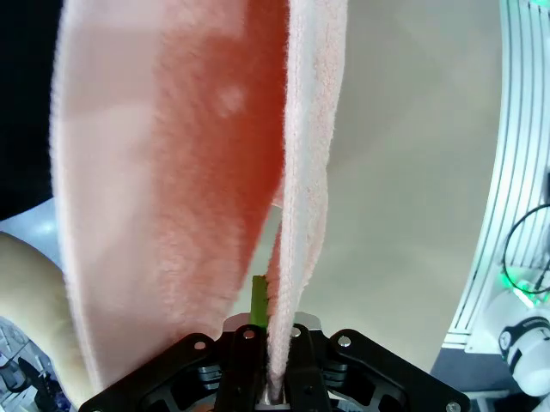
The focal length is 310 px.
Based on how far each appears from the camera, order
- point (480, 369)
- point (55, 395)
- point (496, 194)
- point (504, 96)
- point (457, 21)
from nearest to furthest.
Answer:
point (457, 21)
point (504, 96)
point (496, 194)
point (480, 369)
point (55, 395)

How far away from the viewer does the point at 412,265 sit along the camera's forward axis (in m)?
0.468

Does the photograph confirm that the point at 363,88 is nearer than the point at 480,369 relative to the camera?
Yes

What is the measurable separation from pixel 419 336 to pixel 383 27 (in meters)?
0.524

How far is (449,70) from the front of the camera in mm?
377

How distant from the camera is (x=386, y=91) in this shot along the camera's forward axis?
41.0 cm

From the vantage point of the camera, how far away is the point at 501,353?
47.9 centimetres

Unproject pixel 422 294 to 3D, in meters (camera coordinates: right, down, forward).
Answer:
(0.252, 0.142, 0.477)

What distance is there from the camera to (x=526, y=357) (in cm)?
38.8

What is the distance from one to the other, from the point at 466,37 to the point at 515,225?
0.409 m

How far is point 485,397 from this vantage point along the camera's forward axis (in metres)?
1.466

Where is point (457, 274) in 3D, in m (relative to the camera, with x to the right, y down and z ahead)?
(0.306, 0.105, 0.452)

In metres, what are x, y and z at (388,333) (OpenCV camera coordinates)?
(0.206, 0.222, 0.511)

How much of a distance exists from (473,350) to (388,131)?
0.600 m

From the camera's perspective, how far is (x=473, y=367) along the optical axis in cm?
150.5

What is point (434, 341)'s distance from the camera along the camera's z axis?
49.4 cm

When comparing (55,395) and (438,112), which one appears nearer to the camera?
(438,112)

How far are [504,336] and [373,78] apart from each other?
563 millimetres

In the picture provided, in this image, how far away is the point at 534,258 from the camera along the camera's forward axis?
530mm

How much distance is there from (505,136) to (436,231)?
28.2 cm

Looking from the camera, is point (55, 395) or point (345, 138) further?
point (55, 395)

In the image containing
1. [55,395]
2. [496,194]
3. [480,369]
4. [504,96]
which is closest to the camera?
[504,96]

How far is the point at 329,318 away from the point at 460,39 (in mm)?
511
